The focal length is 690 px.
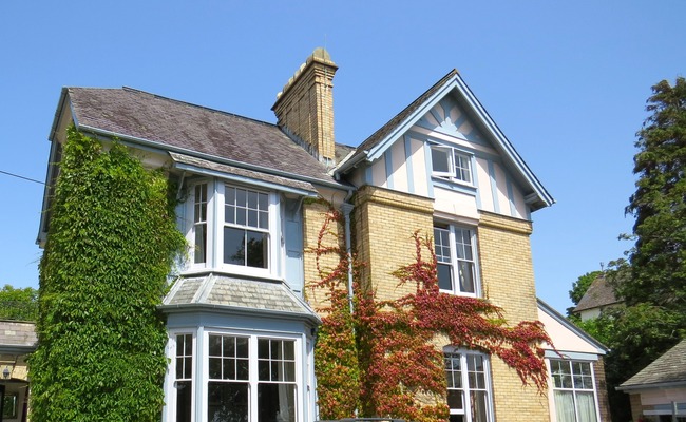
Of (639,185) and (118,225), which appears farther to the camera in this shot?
(639,185)

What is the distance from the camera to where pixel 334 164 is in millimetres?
17922

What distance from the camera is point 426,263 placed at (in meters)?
16.5

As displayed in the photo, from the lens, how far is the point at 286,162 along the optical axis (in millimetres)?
16672

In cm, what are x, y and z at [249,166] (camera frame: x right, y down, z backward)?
(-206, -99, -1516)

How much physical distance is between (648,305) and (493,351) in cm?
1159

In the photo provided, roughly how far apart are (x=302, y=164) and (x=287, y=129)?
10.8 feet

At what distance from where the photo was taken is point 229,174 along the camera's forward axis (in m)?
14.5

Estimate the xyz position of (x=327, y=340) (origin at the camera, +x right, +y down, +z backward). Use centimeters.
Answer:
(-34, 284, -1509)

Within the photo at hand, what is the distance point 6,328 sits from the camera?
15.5 meters

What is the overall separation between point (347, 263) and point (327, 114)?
450 centimetres

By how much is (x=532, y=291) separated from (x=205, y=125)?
961cm

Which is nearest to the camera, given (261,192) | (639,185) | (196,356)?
(196,356)

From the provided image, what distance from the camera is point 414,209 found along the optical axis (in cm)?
1694

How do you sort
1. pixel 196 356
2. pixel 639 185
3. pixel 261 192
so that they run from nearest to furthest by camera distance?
pixel 196 356 < pixel 261 192 < pixel 639 185

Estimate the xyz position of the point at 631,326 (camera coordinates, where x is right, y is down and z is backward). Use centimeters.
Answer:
(1034, 414, -2462)

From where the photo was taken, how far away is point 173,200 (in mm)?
14453

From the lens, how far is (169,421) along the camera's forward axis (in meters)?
12.7

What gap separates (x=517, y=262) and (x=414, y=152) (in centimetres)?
412

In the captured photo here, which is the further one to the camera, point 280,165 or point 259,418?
point 280,165

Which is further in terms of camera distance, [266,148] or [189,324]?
[266,148]

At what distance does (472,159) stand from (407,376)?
6.48 metres

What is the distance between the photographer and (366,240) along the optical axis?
52.6ft
